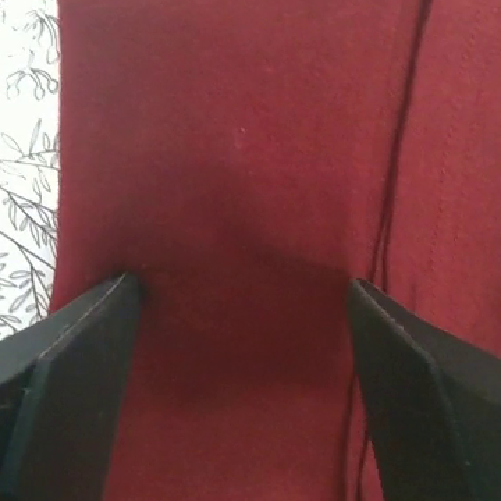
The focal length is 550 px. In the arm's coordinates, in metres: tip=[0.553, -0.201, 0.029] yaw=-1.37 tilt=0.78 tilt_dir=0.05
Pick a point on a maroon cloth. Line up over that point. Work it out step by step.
Maroon cloth: pixel (422, 89)
Where the gripper would land: (234, 284)
Gap right in the image ~ 0.051 m
Gap up in the image ~ 0.055 m
Image right, in the arm's axes = (cos(yaw), sin(yaw)) = (cos(-1.37), sin(-1.37)) = (0.199, -0.980)
Image up, in the arm's axes = (-sin(yaw), cos(yaw)) = (0.980, 0.199)
Move = gap right * image right + gap up * image up = 0.051 * (0.199, -0.980) + 0.055 * (0.980, 0.199) = (0.064, -0.039) m
Goal = tip + move = (0.553, -0.201) + (0.064, -0.039) = (0.617, -0.240) m
Length of the move = sqrt(0.064**2 + (-0.039)**2) = 0.075 m
Lined up before the move (within 0.02 m)? 0.075 >= 0.02, so no
